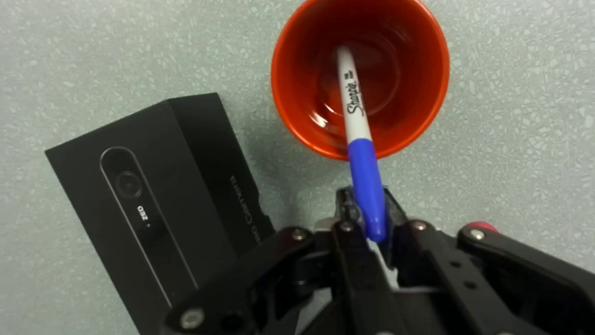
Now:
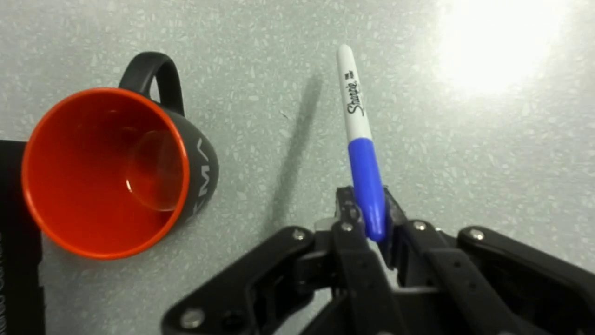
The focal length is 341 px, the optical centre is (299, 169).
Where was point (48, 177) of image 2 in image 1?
[293, 102]
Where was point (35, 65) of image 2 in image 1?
[188, 16]
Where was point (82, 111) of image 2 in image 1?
[307, 24]
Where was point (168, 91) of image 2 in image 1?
out of view
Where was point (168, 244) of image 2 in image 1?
hidden
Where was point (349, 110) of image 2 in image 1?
moved
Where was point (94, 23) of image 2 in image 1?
out of view
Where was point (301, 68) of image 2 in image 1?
out of view
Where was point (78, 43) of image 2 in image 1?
out of view
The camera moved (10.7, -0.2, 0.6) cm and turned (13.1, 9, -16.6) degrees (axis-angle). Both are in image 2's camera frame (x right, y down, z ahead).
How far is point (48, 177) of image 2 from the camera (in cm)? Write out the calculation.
Match in image 1: (293, 102)
Lens distortion: small
With the camera's turn undone = (293, 102) rotated by (-13.1, -9, 16.6) degrees = (248, 173)
Parallax in x = 248 - 48 = 200 px
Pixels from centre = 248 - 299 = -51 px
Depth = (focal length * move right - pixels from centre * move ahead) / parallax = (341 * 10.7 - (-51) * 0.6) / 200 = (3648.7 - (-30.6)) / 200 = 3679.3 / 200 = 18.4 cm
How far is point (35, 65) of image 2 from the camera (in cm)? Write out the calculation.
Match in image 1: (188, 16)
Lens distortion: small
With the camera's turn undone = (188, 16) rotated by (-13.1, -9, 16.6) degrees = (175, 65)
Parallax in x = 175 - 35 = 140 px
Pixels from centre = 175 - 299 = -124 px
Depth = (focal length * move right - pixels from centre * move ahead) / parallax = (341 * 10.7 - (-124) * 0.6) / 140 = (3648.7 - (-74.4)) / 140 = 3723.1 / 140 = 26.6 cm
